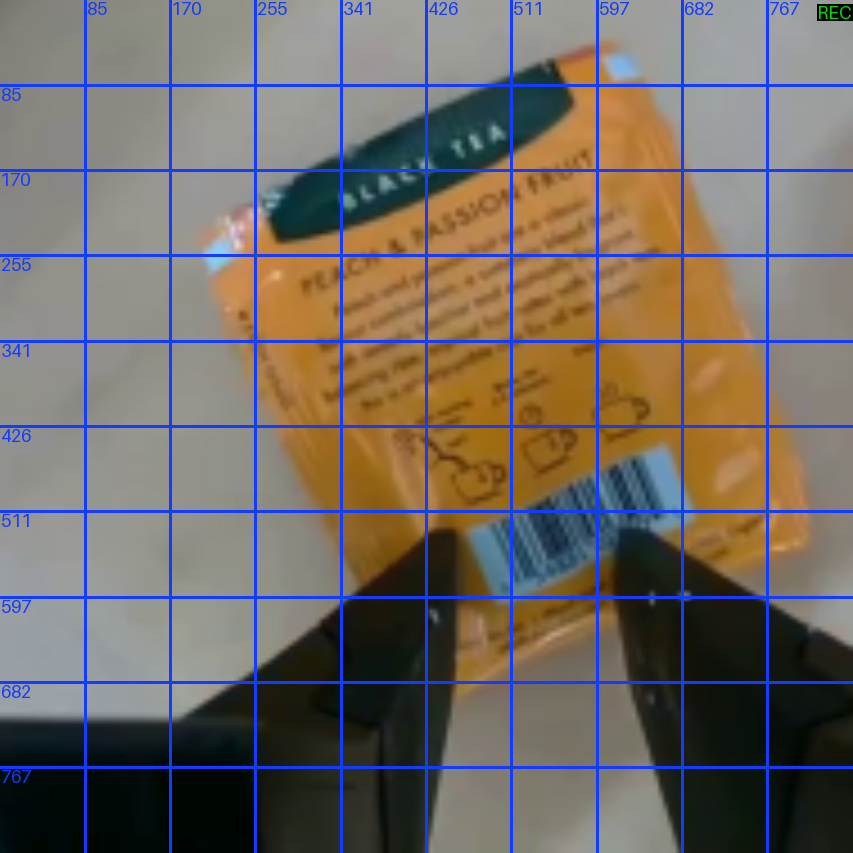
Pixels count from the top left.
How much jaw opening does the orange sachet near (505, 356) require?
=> Around 5 centimetres
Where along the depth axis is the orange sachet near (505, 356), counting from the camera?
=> Around 9 centimetres
